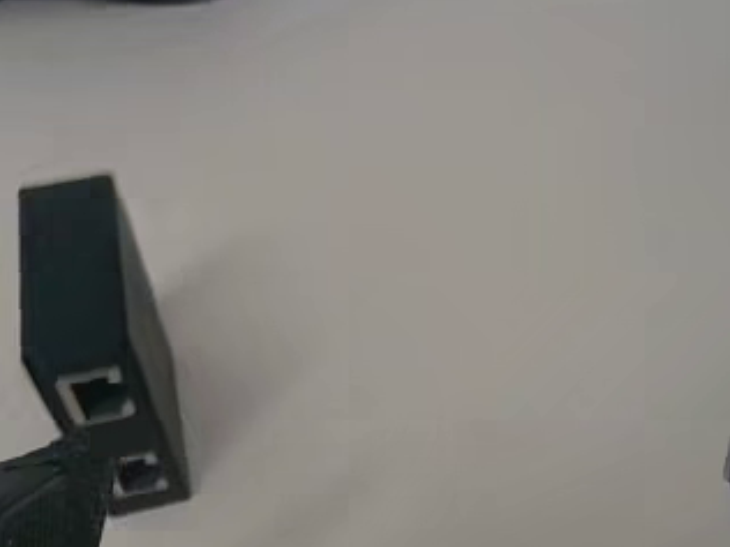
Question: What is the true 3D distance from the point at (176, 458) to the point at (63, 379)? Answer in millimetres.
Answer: 32 mm

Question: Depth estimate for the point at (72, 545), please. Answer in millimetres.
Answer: 86 mm

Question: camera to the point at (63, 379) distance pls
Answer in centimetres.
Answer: 15.2 cm

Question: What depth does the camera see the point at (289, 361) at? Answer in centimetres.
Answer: 20.4 cm

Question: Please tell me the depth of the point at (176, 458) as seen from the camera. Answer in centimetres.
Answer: 17.4 cm

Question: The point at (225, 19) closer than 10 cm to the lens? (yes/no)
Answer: no

